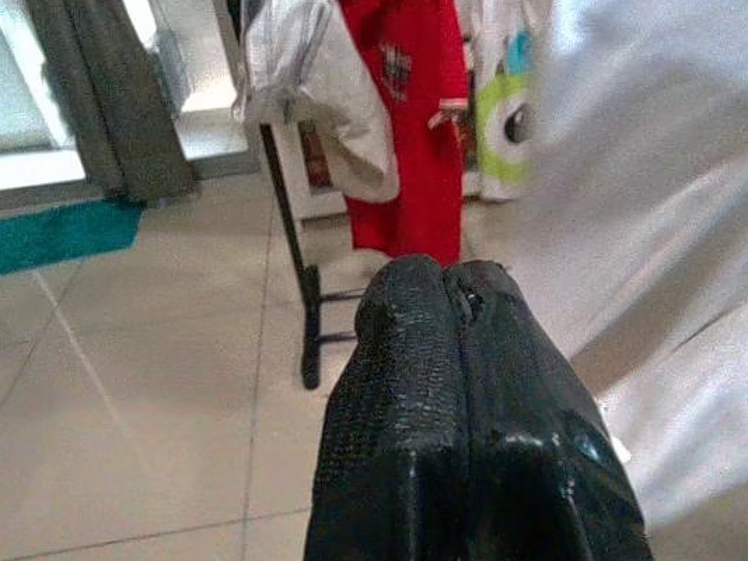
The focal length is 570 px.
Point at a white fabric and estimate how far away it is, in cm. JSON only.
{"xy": [303, 70], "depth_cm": 83.7}
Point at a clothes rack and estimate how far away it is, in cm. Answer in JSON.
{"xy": [300, 269], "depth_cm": 116.4}
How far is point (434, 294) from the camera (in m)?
0.075
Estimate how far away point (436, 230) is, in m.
1.031
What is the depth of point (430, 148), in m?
0.937
